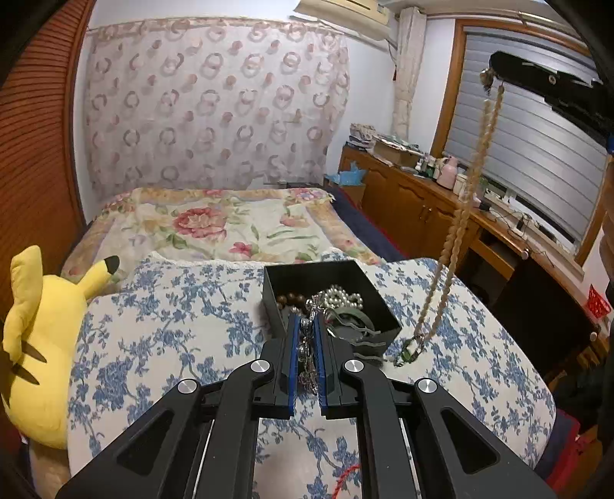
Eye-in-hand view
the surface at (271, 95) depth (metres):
1.579
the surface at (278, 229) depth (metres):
1.038
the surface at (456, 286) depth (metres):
0.421
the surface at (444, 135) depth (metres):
1.541
